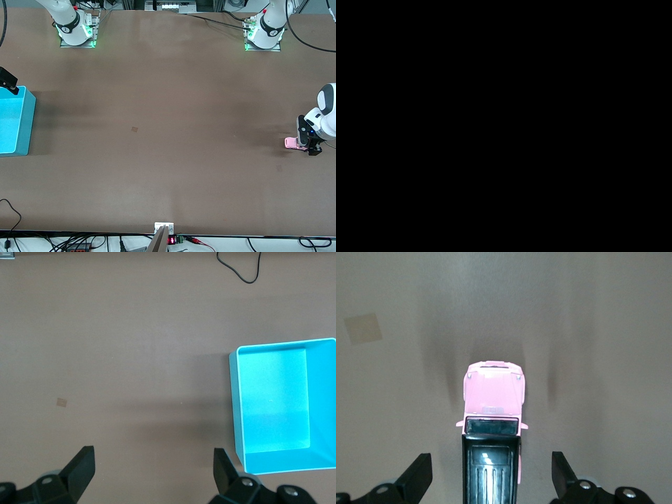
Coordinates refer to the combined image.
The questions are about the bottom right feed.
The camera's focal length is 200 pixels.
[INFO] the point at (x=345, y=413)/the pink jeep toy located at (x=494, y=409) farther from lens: point at (x=345, y=413)
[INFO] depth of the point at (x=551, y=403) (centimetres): 19.0
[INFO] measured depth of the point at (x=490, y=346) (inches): 7.1
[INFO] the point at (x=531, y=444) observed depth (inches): 7.8
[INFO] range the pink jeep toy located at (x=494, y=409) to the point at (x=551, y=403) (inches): 2.6
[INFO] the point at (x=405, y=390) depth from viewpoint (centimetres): 18.8
